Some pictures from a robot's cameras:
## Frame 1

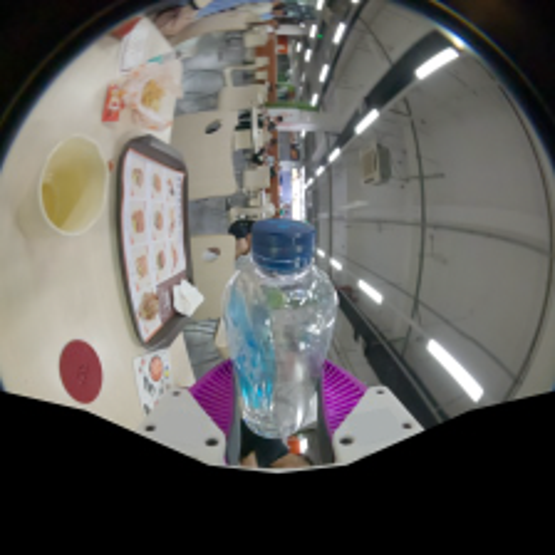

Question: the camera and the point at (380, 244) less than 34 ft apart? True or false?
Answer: true

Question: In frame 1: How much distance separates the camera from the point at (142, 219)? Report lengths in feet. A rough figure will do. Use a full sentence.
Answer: The z-distance from the camera to the point at (142, 219) is 1 ft.

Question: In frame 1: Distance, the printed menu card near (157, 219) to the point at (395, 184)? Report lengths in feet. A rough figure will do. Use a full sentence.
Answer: The actual distance between the printed menu card near (157, 219) and the point at (395, 184) is close to 14 ft.

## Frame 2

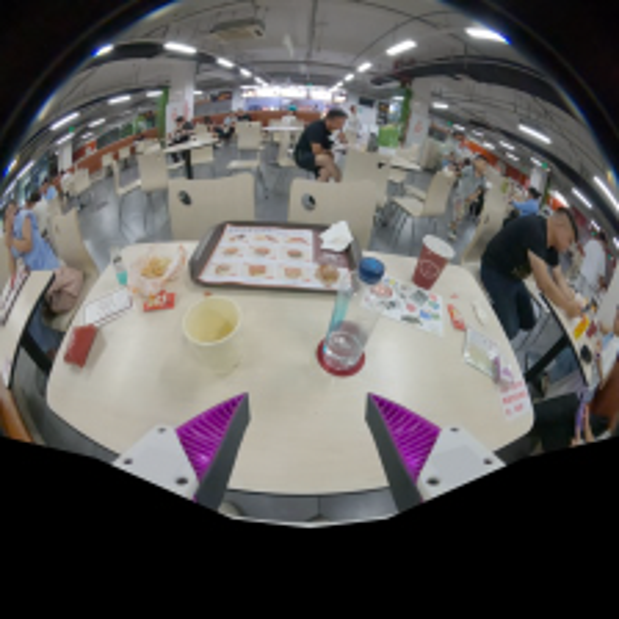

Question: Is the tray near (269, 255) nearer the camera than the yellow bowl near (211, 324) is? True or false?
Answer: false

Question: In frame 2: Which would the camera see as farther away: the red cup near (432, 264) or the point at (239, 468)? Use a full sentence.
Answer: Depth comparison of the red cup near (432, 264) and the point at (239, 468): the farther is the red cup near (432, 264).

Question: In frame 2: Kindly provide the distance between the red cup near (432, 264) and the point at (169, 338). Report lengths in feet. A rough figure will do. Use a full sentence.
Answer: Measured in 3D, the distance from the red cup near (432, 264) to the point at (169, 338) is 2 ft.

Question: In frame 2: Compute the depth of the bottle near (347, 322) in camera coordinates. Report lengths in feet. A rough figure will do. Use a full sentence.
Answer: The bottle near (347, 322) is at a depth of 1 ft.

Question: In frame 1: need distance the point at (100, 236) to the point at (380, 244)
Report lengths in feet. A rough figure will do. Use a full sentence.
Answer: The segment joining the point at (100, 236) and the point at (380, 244) has a length of 16 ft.

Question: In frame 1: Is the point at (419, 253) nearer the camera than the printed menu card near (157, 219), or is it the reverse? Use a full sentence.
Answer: Between the point at (419, 253) and the printed menu card near (157, 219), the one more in the foreground is the printed menu card near (157, 219).

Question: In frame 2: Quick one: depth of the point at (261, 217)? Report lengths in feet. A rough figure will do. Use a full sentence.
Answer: The distance between the lens and the point at (261, 217) is 8 ft.

